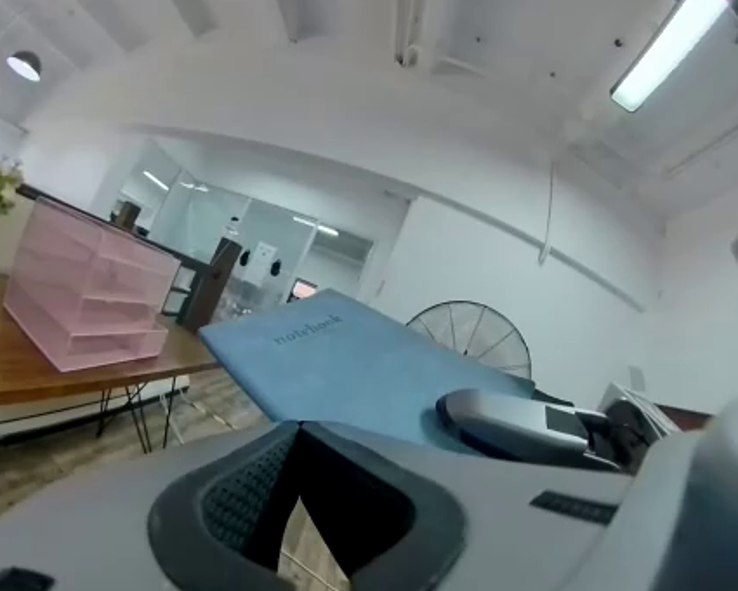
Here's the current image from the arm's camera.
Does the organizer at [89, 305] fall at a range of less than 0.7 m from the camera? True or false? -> True
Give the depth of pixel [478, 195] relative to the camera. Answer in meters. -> 1.886 m, roughly.
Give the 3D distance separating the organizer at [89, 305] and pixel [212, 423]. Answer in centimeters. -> About 157.0 cm, straight-line.
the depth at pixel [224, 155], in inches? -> It's 127.0 in away.
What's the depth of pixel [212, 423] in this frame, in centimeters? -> Looks like 148.3 cm.
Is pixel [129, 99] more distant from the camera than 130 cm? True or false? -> True
